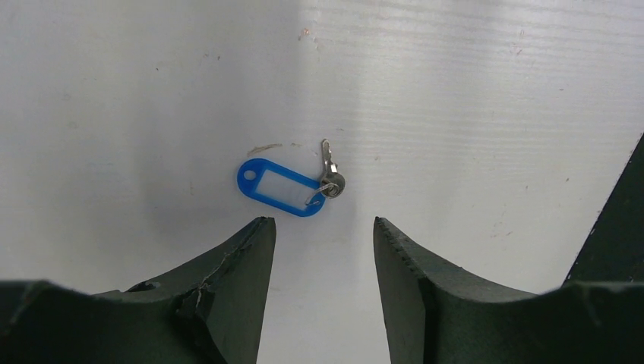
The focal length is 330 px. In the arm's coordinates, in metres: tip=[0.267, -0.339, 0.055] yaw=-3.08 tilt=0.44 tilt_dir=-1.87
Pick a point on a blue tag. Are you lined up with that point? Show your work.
Blue tag: at (266, 180)
Going straight down, the gripper lands at: (313, 190)
Gap right in the image ~ -0.025 m
Gap up in the image ~ 0.009 m
Image right, in the arm's axes = (cos(yaw), sin(yaw)) = (cos(-3.08), sin(-3.08)) = (-0.998, -0.062)
Image up, in the arm's axes = (-sin(yaw), cos(yaw)) = (0.062, -0.998)
Move = gap right * image right + gap up * image up = -0.025 * (-0.998, -0.062) + 0.009 * (0.062, -0.998) = (0.026, -0.007) m
Target = tip + move = (0.267, -0.339) + (0.026, -0.007) = (0.293, -0.346) m
Length of the move = sqrt(0.026**2 + (-0.007)**2) = 0.027 m
Lined up (within 0.02 m)? 0.027 >= 0.02, so no
